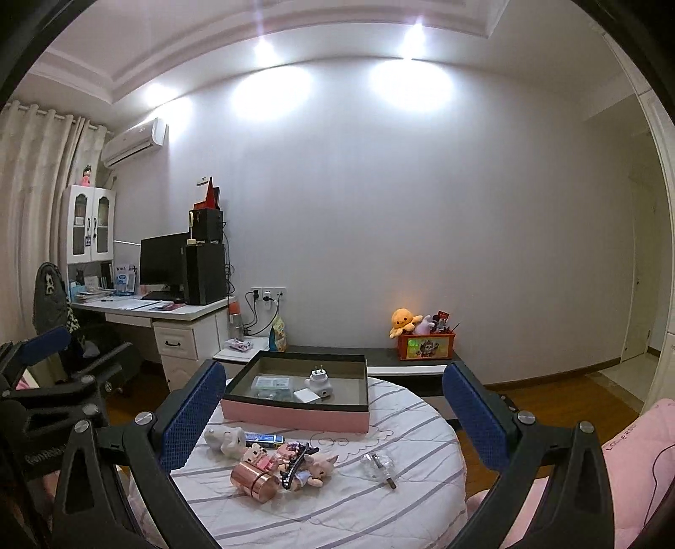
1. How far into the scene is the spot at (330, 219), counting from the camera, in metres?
approximately 1.54 m
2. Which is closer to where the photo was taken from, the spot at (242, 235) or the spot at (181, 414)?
the spot at (181, 414)
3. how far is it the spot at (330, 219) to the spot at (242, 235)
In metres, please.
approximately 0.59 m
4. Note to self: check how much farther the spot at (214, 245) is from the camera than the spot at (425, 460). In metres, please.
approximately 1.14 m
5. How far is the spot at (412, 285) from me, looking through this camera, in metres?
approximately 1.53 m
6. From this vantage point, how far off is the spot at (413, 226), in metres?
approximately 1.49 m
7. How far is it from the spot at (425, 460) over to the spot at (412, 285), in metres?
approximately 1.30 m
